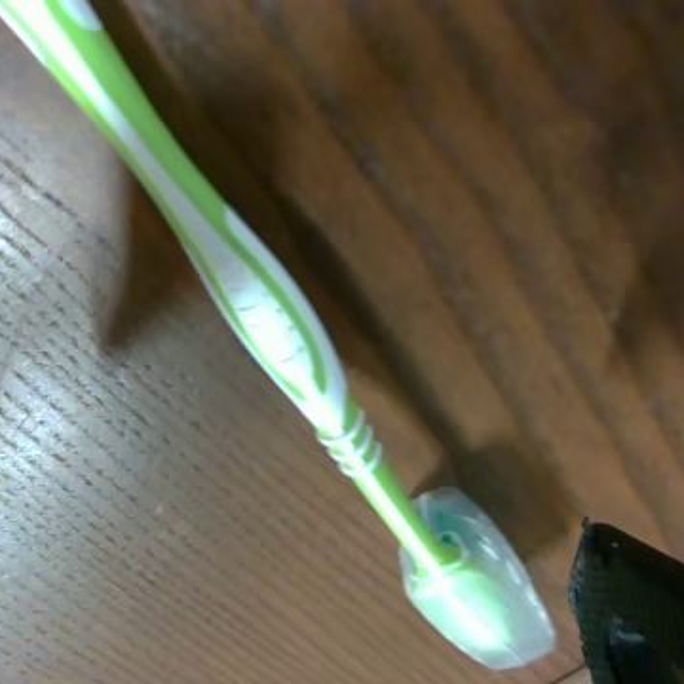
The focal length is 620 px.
Before grasping the green toothbrush at (470, 588), what lateral and vertical alignment move is needed? No need to be exact. Right: 0.04 m, down: 0.02 m.
